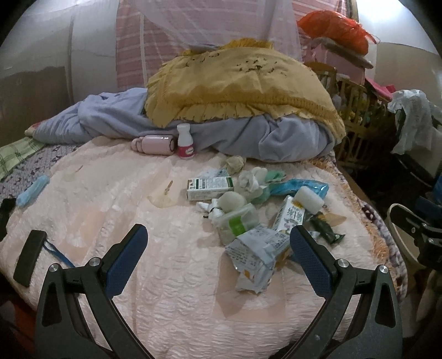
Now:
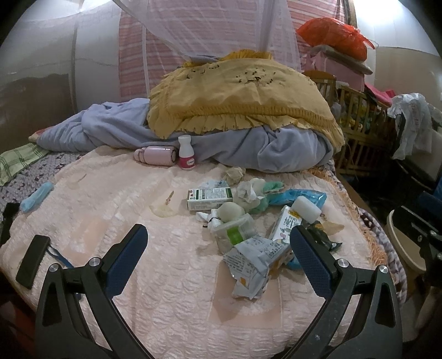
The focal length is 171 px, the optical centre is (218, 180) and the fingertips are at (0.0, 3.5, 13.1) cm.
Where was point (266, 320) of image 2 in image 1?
[271, 314]
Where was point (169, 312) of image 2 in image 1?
[171, 307]
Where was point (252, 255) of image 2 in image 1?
[257, 247]
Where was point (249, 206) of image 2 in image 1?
[251, 196]
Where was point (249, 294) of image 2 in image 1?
[255, 287]
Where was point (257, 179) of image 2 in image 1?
[259, 168]
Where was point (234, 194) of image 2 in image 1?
[236, 183]
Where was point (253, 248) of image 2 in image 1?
[257, 239]
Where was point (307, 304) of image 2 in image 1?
[311, 297]
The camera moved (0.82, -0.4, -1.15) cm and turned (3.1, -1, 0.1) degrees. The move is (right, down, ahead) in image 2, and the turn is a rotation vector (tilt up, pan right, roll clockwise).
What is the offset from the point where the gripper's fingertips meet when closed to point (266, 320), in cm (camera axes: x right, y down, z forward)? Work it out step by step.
In image 1: (271, 314)
Lens distortion: too large to triangulate
Depth by eye ~ 16.7 cm
Right of the camera ~ 6.5 cm
Down from the camera ~ 19.2 cm
Offset = (right, down, depth) - fingertips = (6.5, 19.2, 16.7) - (0.0, 3.5, 13.1) = (6.5, 15.7, 3.6) cm
Between the fingers? no
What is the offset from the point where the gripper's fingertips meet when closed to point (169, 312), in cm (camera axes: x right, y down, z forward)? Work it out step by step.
In image 1: (171, 307)
Lens distortion: too large to triangulate
Depth by eye ~ 18.3 cm
Right of the camera ~ -7.1 cm
Down from the camera ~ 19.0 cm
Offset = (right, down, depth) - fingertips = (-7.1, 19.0, 18.3) - (0.0, 3.5, 13.1) = (-7.1, 15.5, 5.2) cm
Between the fingers? no
